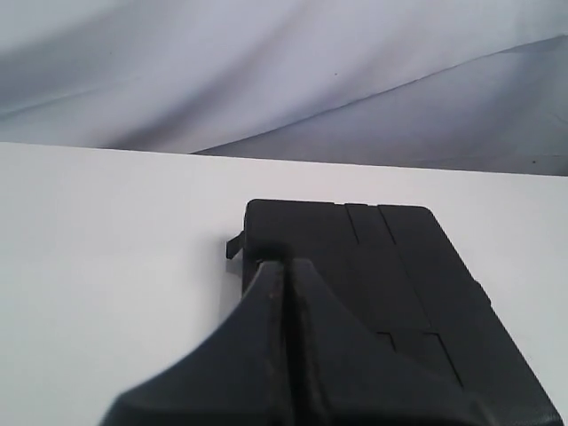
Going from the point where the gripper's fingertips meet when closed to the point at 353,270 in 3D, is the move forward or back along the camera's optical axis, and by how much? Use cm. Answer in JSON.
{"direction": "forward", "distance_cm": 28.6}

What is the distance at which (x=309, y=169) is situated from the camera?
0.674 m

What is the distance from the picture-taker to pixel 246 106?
0.898m

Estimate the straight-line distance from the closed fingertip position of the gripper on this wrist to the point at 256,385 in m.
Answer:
0.061

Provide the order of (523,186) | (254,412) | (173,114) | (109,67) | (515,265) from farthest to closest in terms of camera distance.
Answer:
(173,114), (109,67), (523,186), (515,265), (254,412)

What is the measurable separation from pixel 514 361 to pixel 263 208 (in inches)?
10.55

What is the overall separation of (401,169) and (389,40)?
299 mm

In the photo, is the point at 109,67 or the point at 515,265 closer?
the point at 515,265

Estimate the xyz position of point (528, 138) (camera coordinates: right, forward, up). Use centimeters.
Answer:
(57.4, 102.9, 12.9)

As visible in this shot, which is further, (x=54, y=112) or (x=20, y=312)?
(x=54, y=112)

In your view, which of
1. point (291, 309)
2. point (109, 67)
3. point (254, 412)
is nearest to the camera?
point (254, 412)

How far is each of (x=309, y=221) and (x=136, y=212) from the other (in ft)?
0.729

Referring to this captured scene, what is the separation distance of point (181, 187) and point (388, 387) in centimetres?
55.9

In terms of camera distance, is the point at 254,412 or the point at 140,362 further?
the point at 140,362

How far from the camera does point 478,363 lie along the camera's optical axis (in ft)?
1.093

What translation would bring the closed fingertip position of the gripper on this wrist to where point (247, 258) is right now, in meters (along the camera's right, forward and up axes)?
(-0.036, 0.303, -0.031)

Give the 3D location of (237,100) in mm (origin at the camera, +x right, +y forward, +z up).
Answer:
(-91, 887, 188)

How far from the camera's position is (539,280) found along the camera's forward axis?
0.502 meters

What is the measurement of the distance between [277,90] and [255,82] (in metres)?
0.049

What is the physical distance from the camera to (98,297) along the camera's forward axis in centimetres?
42.1

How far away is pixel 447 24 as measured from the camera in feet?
2.799

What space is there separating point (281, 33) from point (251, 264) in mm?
548

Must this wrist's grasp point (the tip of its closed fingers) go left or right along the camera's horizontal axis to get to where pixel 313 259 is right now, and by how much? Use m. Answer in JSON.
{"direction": "right", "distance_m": 0.028}

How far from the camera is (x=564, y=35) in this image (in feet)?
2.910

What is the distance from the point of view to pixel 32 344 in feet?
1.221

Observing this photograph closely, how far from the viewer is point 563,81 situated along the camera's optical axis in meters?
0.946

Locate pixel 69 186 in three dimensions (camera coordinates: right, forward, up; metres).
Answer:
(-0.278, 0.575, 0.009)
